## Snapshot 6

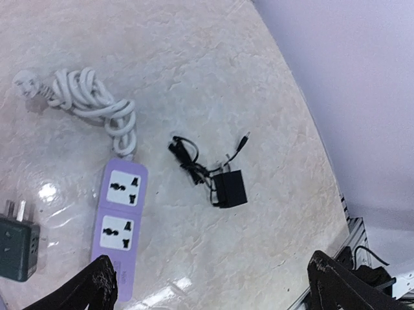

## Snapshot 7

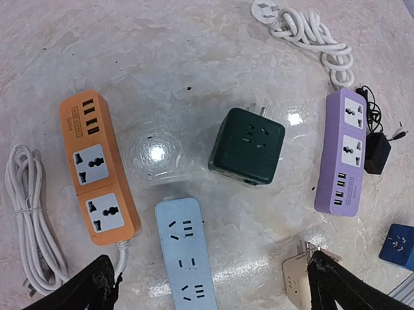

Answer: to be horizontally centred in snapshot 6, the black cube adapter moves right.
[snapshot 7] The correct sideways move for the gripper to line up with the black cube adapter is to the right.
